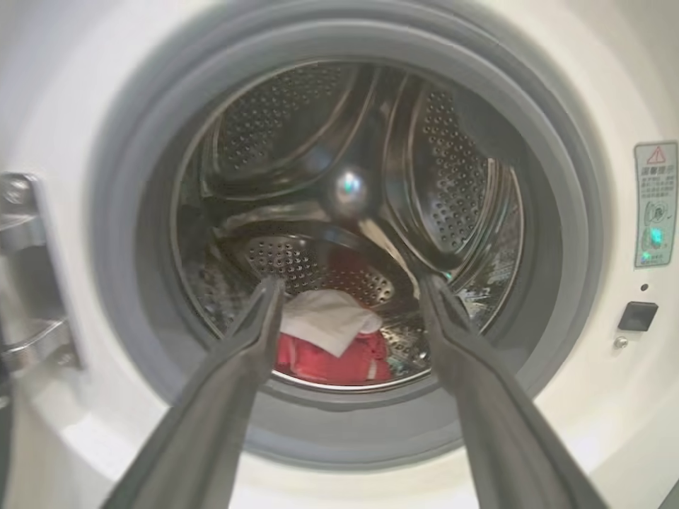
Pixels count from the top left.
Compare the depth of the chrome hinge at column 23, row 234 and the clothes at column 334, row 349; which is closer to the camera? The chrome hinge is closer to the camera.
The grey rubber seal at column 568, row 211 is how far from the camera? Depth: 19.6 cm.
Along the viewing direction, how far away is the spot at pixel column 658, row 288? Its depth is about 21.5 cm.
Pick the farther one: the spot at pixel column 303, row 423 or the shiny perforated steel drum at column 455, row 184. The shiny perforated steel drum at column 455, row 184 is deeper.
